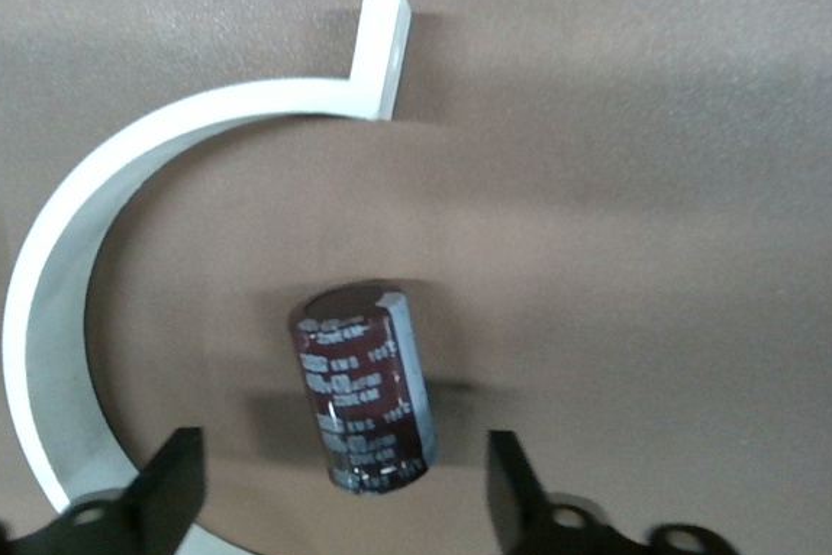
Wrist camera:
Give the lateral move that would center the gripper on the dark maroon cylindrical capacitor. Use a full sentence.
The arm's lateral step to align the jaws with the dark maroon cylindrical capacitor is 0.7 centimeters right.

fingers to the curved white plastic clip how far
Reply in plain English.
Straight-line range from the fingertips to the curved white plastic clip: 9.1 centimeters.

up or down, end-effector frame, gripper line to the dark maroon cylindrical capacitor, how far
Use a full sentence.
Viewed through the wrist-mounted camera, the dark maroon cylindrical capacitor is displaced vertically from the gripper's boresight by 3.4 centimeters up.

